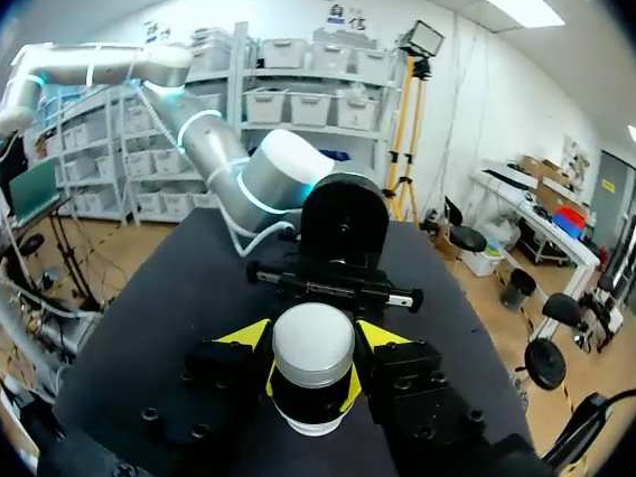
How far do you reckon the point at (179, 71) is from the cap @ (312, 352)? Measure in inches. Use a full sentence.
The direct distance between the point at (179, 71) and the cap @ (312, 352) works out to 21.7 inches.

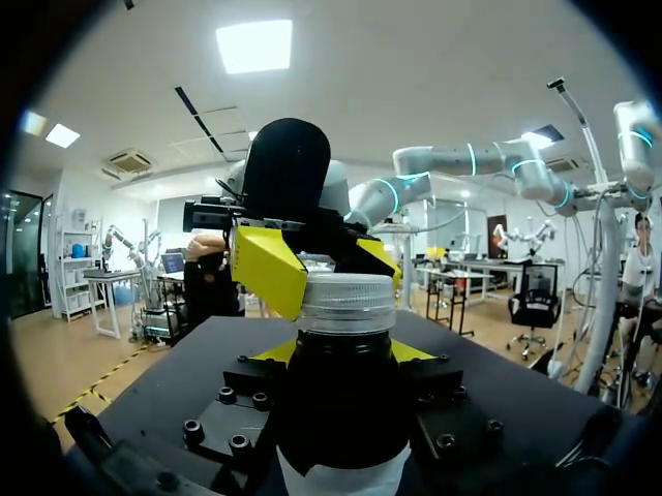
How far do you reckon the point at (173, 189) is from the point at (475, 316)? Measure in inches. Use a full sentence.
The direct distance between the point at (173, 189) and the point at (475, 316) works out to 228.2 inches.

